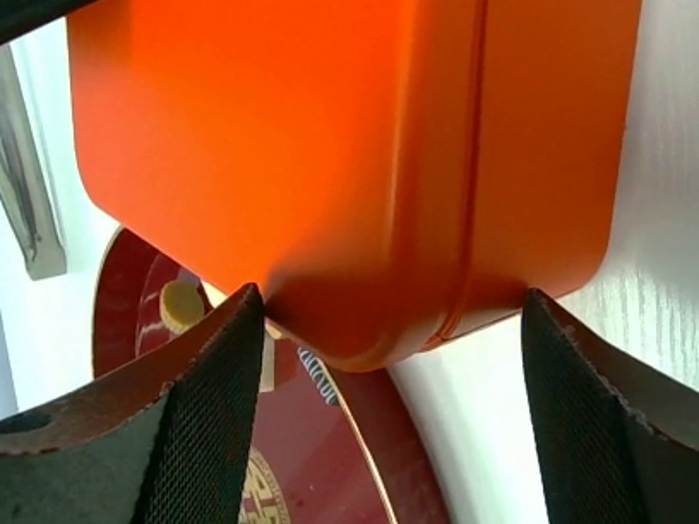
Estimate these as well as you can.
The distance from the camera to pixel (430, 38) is 11.0 cm.
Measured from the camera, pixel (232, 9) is 15.1 cm away.
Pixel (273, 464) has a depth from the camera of 31.3 cm.
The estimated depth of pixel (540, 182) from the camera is 13.4 cm.
